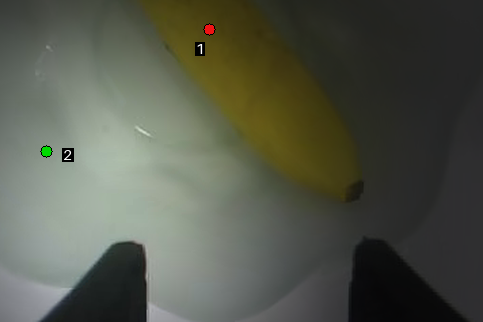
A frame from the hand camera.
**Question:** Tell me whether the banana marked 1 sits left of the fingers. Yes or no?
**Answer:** yes

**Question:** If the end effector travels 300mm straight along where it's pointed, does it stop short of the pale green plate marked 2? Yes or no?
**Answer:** no

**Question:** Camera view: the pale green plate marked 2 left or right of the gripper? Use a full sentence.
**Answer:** To bring the tool in line with the pale green plate marked 2, nudge it left.

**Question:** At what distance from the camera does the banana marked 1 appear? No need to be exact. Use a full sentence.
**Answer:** The photo places the banana marked 1 at a depth of 261mm.

